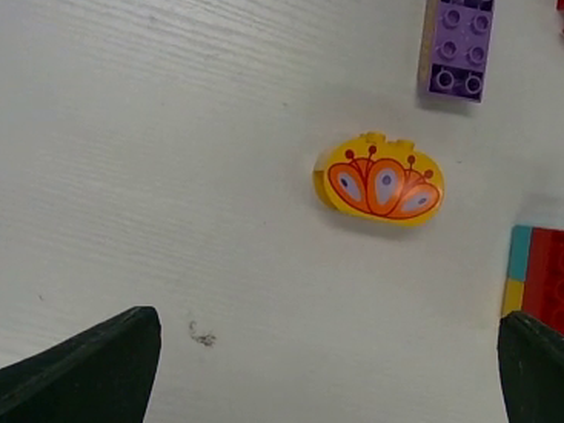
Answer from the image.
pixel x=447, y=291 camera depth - 33.5 cm.
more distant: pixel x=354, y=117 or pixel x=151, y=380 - Pixel x=354, y=117.
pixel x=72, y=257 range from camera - 30.9 cm.
